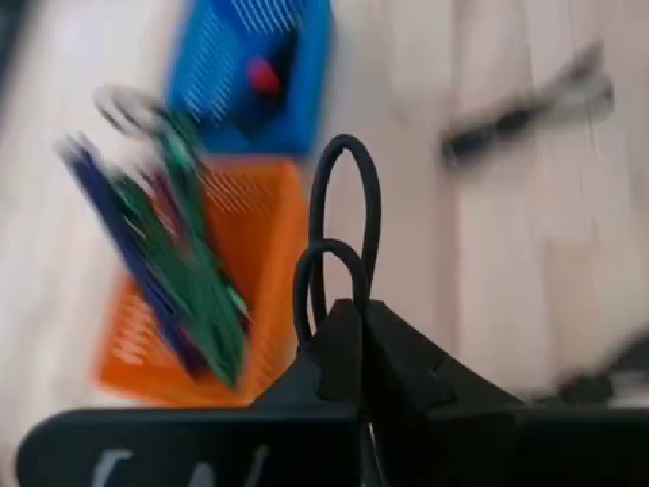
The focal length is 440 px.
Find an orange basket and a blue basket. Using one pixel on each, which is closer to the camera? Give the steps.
Orange basket: at (254, 200), depth ≈ 30.2 cm
Blue basket: at (235, 31), depth ≈ 38.0 cm
Depths: 30.2 < 38.0
Closer to the camera: orange basket
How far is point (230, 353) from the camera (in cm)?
25.3
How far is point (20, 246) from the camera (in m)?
0.412
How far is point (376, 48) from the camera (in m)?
0.332
